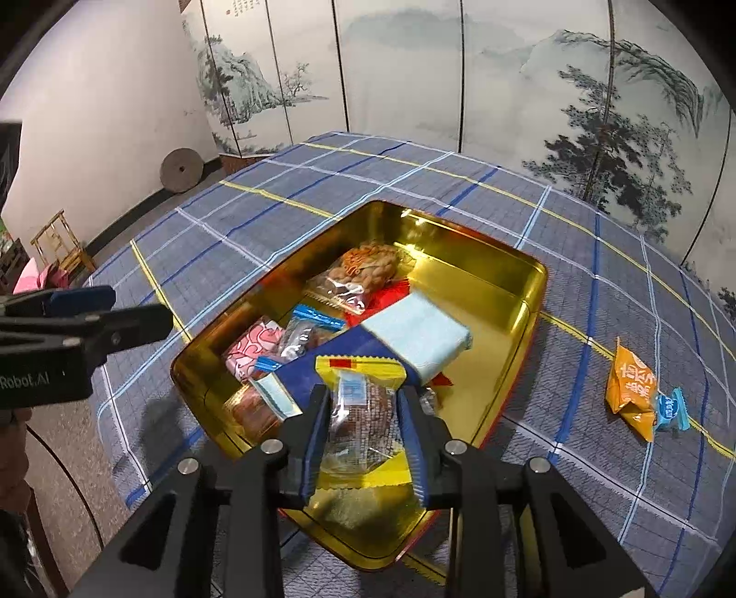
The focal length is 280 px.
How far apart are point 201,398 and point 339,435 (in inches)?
5.57

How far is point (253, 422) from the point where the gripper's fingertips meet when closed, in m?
0.079

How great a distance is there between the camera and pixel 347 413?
4.19 inches

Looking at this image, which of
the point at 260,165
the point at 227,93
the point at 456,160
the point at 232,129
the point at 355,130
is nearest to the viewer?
the point at 456,160

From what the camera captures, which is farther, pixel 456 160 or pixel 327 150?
pixel 327 150

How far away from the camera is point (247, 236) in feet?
1.077

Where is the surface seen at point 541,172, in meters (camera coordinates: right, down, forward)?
(0.599, -0.488, 0.717)

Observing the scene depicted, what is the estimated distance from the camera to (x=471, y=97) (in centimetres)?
69.7

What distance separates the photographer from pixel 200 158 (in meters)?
2.182

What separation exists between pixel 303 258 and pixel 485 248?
0.497 ft

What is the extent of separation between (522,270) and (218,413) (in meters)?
0.263

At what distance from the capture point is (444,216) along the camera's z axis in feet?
1.059

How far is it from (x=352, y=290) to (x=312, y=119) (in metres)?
1.360

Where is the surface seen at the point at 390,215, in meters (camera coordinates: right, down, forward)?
(0.027, -0.099, 0.261)

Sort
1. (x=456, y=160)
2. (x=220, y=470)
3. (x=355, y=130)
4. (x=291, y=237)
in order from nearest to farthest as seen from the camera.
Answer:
(x=220, y=470), (x=291, y=237), (x=456, y=160), (x=355, y=130)

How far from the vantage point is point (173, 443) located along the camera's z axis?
16.7 centimetres

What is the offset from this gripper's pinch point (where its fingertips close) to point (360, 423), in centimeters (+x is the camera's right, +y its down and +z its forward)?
(-0.2, 0.5, -2.3)

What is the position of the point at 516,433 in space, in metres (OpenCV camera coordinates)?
(0.103, 0.077, 0.159)

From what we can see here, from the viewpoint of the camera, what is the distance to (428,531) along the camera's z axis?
0.417 feet

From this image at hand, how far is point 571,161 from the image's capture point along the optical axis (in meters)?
0.605

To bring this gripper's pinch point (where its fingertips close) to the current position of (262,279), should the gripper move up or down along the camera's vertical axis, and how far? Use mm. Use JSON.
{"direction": "up", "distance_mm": 65}

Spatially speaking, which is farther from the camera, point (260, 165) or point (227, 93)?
point (227, 93)

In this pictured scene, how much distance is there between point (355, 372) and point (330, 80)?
132.4 centimetres

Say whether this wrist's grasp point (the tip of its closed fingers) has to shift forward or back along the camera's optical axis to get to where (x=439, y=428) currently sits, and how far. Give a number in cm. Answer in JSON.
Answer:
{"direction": "back", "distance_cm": 4.2}

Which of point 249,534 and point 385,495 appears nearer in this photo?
point 249,534

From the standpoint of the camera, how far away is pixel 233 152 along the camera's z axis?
5.404ft

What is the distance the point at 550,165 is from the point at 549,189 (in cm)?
48.0
